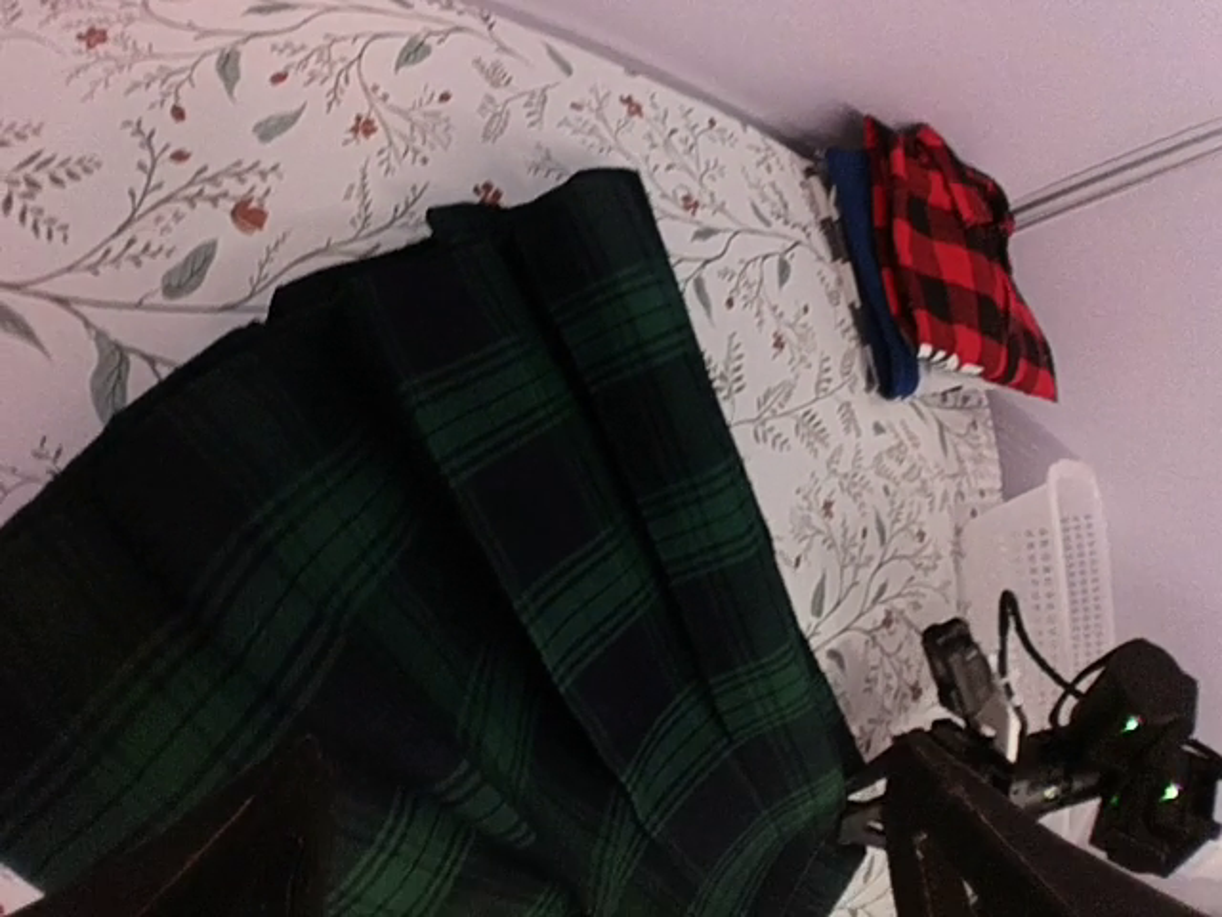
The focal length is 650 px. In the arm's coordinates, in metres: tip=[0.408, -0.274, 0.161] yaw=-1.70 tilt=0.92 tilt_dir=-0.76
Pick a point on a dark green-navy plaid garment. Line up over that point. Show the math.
Dark green-navy plaid garment: at (430, 526)
Where the gripper would land: (421, 711)
Gap right in the image: about 0.017 m
Gap up in the image: about 0.055 m
Image right, in the arm's axes = (cos(yaw), sin(yaw)) = (cos(-1.70), sin(-1.70)) = (-0.129, -0.992)
Image up, in the arm's axes = (-sin(yaw), cos(yaw)) = (0.992, -0.129)
Move = gap right * image right + gap up * image up = 0.017 * (-0.129, -0.992) + 0.055 * (0.992, -0.129) = (0.052, -0.024) m
Goal = tip + move = (0.408, -0.274) + (0.052, -0.024) = (0.460, -0.298) m
Length of the move = sqrt(0.052^2 + (-0.024)^2) = 0.057 m
Already lined up (within 0.02 m)? 0.057 >= 0.02, so no
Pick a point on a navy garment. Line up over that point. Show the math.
Navy garment: at (898, 371)
Where the gripper would land: (421, 711)
Gap right in the image: about 0.367 m
Gap up in the image: about 0.197 m
Image right, in the arm's axes = (cos(yaw), sin(yaw)) = (cos(-1.70), sin(-1.70)) = (-0.129, -0.992)
Image up, in the arm's axes = (-sin(yaw), cos(yaw)) = (0.992, -0.129)
Move = gap right * image right + gap up * image up = 0.367 * (-0.129, -0.992) + 0.197 * (0.992, -0.129) = (0.148, -0.389) m
Goal = tip + move = (0.408, -0.274) + (0.148, -0.389) = (0.556, -0.663) m
Length of the move = sqrt(0.148^2 + (-0.389)^2) = 0.416 m
Already lined up (within 0.02 m)? 0.416 >= 0.02, so no
